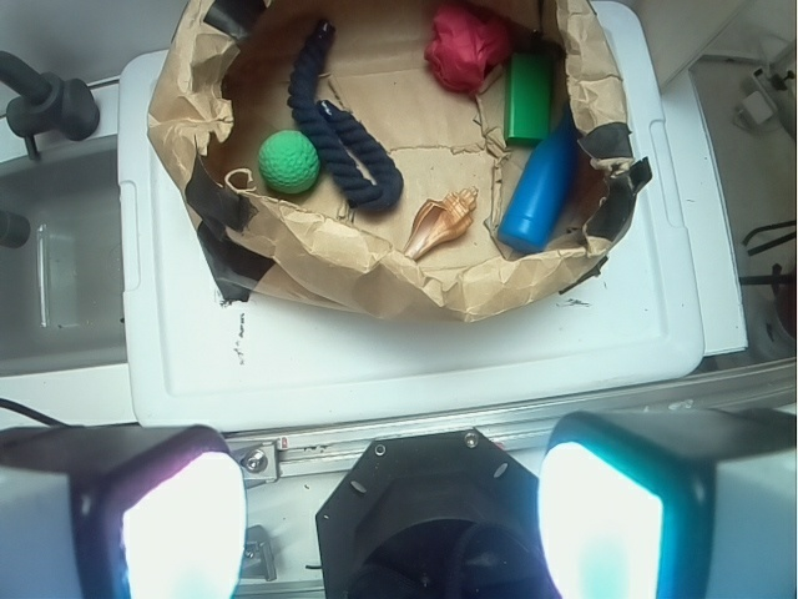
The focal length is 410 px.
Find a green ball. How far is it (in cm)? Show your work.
Pixel: (288, 162)
Edges: (258, 161), (319, 161)
Apparent span = 319 - 258 = 61 px
Physical span ≈ 4.1 cm
Depth = focal length × physical span / apparent span = 410 × 4.1 / 61 = 27.6 cm
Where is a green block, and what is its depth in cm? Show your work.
Pixel: (530, 99)
Edges: (506, 98), (551, 101)
Apparent span = √((551 - 506)² + (101 - 98)²) = 45 px
Physical span ≈ 3.2 cm
Depth = focal length × physical span / apparent span = 410 × 3.2 / 45 = 29.2 cm
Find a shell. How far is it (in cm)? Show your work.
Pixel: (443, 222)
Edges: (409, 237), (476, 201)
Apparent span = √((476 - 409)² + (237 - 201)²) = 76 px
Physical span ≈ 5.6 cm
Depth = focal length × physical span / apparent span = 410 × 5.6 / 76 = 30.2 cm
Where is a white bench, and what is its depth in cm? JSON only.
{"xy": [374, 357], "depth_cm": 29.0}
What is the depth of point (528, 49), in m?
0.289
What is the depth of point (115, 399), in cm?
30.0
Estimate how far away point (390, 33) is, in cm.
30.4
